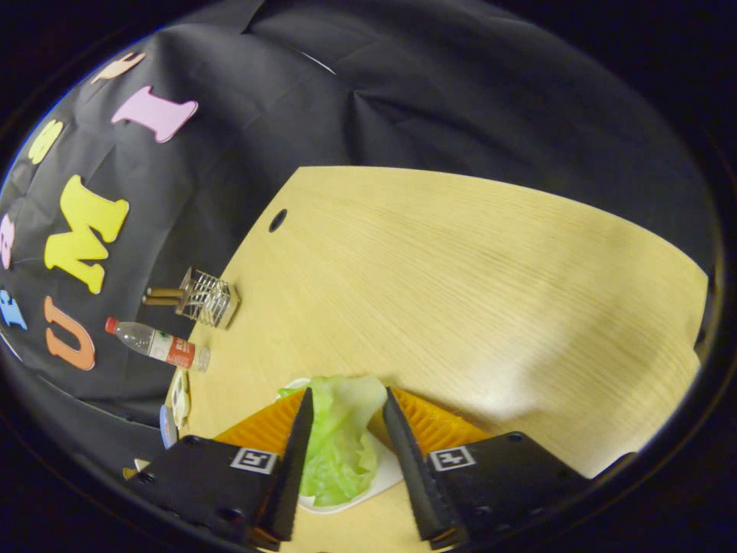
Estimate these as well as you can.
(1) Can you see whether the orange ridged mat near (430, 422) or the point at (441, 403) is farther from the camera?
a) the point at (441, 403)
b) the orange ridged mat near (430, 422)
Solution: a)
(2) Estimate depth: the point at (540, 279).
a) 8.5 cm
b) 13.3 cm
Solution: b)
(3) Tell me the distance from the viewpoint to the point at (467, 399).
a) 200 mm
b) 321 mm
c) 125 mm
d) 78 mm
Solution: c)
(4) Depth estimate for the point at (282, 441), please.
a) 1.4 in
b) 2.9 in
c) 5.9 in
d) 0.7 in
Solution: b)
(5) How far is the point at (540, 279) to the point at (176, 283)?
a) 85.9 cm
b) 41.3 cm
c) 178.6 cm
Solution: a)
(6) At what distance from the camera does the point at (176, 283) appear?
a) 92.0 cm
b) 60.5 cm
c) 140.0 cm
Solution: b)
